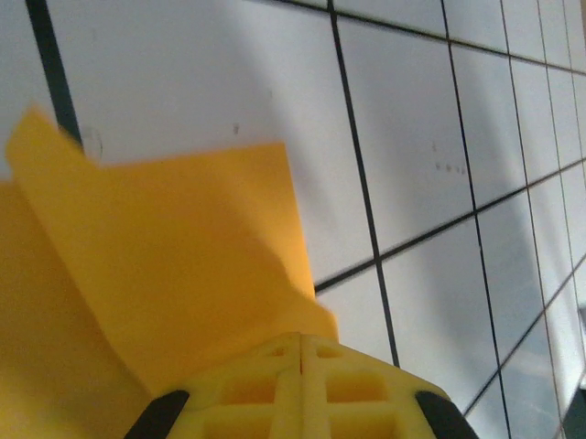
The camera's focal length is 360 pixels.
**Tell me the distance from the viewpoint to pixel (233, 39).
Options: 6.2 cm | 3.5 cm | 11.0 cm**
11.0 cm

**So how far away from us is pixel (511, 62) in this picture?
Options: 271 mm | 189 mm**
271 mm

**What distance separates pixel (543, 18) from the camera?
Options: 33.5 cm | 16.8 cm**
33.5 cm

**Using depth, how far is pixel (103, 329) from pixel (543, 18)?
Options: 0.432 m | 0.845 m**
0.432 m

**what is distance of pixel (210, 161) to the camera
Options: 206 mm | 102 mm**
102 mm

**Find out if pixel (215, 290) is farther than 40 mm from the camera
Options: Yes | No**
Yes

